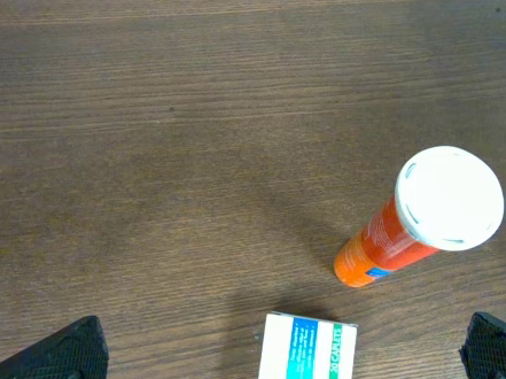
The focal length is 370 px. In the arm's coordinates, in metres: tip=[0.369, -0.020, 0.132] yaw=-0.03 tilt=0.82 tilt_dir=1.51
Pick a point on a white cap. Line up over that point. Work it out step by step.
White cap: at (450, 201)
Where the gripper would land: (279, 340)
Gap right in the picture ≈ 0.051 m
Gap up in the picture ≈ 0.041 m
Picture right, in the arm's axes = (cos(yaw), sin(yaw)) = (cos(-0.03), sin(-0.03)) = (1.000, -0.030)
Picture up, in the arm's axes = (-sin(yaw), cos(yaw)) = (0.030, 1.000)
Move = gap right * picture right + gap up * picture up = 0.051 * (1.000, -0.030) + 0.041 * (0.030, 1.000) = (0.052, 0.039) m
Target = tip + move = (0.369, -0.020) + (0.052, 0.039) = (0.421, 0.019) m
Length of the move = sqrt(0.052^2 + 0.039^2) = 0.065 m
Lined up before the move (within 0.02 m)? 0.065 >= 0.02, so no
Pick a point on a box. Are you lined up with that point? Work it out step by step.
Box: at (306, 362)
Where the gripper would land: (279, 340)
Gap right in the picture ≈ 0.014 m
Gap up in the picture ≈ -0.011 m
Picture right, in the arm's axes = (cos(yaw), sin(yaw)) = (cos(-0.03), sin(-0.03)) = (1.000, -0.030)
Picture up, in the arm's axes = (-sin(yaw), cos(yaw)) = (0.030, 1.000)
Move = gap right * picture right + gap up * picture up = 0.014 * (1.000, -0.030) + (-0.011) * (0.030, 1.000) = (0.014, -0.011) m
Target = tip + move = (0.369, -0.020) + (0.014, -0.011) = (0.383, -0.031) m
Length of the move = sqrt(0.014^2 + (-0.011)^2) = 0.018 m
Lined up (within 0.02 m)? 0.018 < 0.02, so yes
